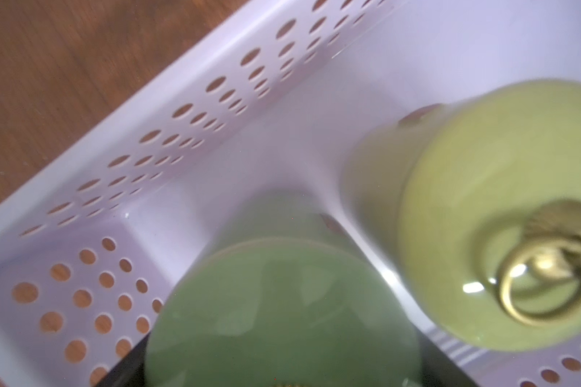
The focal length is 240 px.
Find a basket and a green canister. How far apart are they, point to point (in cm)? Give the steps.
Basket: pixel (355, 44), depth ≈ 14.8 cm
Green canister: pixel (488, 189), depth ≈ 7.0 cm
Difference in the image plane ≈ 8.3 cm
Depth difference = 14.8 - 7.0 = 7.8 cm
Distance = √(difference in the image plane² + depth difference²) = √(8.3² + 7.8²) = 11.4 cm
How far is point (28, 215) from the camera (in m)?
0.087
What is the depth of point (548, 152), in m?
0.070
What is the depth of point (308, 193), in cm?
16.2
